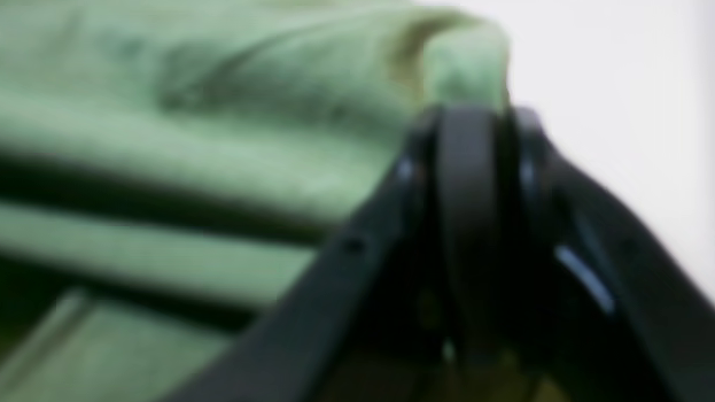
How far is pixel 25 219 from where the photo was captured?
7.53 inches

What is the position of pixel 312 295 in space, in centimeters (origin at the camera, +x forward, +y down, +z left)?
(7.9, 1.1, 0.5)

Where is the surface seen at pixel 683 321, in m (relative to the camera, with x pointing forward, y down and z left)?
(0.063, 0.013, -0.036)

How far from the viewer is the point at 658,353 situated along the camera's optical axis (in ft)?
0.196

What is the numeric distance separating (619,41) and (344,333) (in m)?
0.170

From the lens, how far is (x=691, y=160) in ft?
0.589

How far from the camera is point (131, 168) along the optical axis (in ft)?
0.601

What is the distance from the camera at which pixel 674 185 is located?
17.8 centimetres

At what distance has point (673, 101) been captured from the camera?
0.188 m

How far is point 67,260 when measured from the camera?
18.5cm

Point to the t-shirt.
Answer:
(49, 120)

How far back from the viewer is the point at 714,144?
0.180 meters
